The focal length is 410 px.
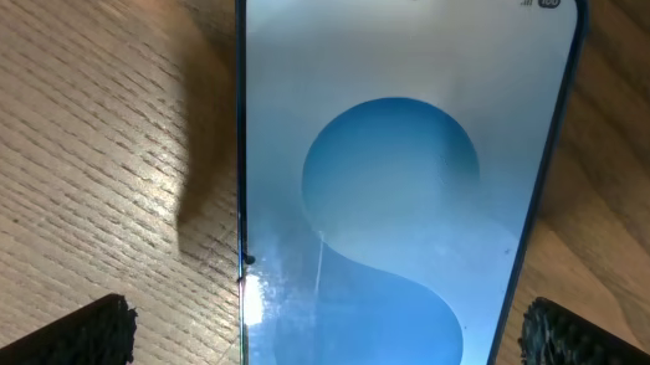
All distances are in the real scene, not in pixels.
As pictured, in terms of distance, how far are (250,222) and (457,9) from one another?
2.78 inches

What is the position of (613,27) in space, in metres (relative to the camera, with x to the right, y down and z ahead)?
(0.070, -0.038, 0.095)

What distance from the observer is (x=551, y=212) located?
113 mm

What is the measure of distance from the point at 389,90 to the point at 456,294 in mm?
60

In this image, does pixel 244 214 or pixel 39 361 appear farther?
pixel 244 214

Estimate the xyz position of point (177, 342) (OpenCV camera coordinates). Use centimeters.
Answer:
(-4.7, 5.1, 13.0)

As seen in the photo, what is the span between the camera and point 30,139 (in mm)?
107

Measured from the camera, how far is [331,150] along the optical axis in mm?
98

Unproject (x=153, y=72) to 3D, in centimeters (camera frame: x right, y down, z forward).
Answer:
(-4.3, -2.7, 10.0)

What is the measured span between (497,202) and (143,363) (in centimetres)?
12.1

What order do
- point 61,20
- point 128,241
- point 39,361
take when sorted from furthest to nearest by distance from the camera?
point 128,241 > point 61,20 > point 39,361

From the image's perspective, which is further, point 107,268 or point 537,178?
point 107,268

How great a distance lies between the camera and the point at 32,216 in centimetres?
11.5

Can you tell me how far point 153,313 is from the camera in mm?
126

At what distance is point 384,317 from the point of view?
11.5cm

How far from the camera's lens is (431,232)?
10.5 centimetres

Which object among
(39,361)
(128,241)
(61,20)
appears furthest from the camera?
(128,241)

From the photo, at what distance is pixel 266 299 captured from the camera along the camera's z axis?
0.114m

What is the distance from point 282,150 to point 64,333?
0.057 meters

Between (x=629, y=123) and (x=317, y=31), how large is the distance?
0.085m

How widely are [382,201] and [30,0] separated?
97 millimetres

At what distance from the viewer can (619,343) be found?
0.071 m

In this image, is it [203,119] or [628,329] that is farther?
[628,329]
